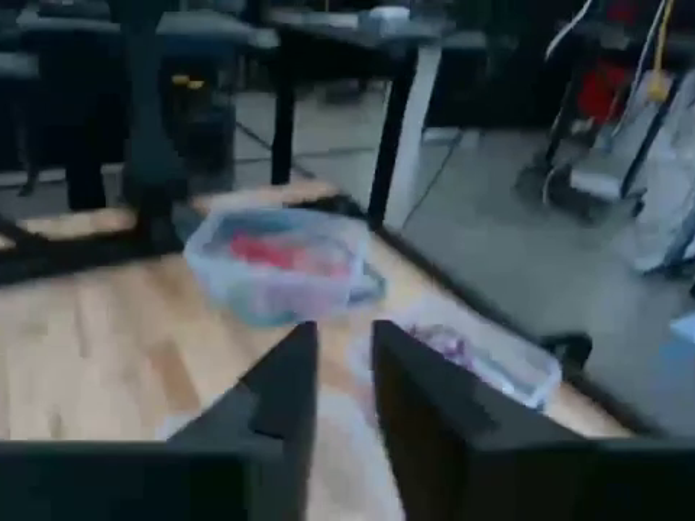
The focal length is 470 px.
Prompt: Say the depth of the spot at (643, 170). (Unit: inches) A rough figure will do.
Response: About 124 inches from the camera.

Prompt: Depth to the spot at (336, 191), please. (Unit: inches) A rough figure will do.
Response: It's about 39 inches away.

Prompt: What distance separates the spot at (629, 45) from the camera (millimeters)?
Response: I'd estimate 3049 millimeters.

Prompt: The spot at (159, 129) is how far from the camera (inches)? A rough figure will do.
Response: Looks like 26 inches.

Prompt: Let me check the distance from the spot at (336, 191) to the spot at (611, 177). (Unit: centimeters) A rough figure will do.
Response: I'd say 300 centimeters.

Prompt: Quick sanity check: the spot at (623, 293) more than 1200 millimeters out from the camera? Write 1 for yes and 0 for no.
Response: 1

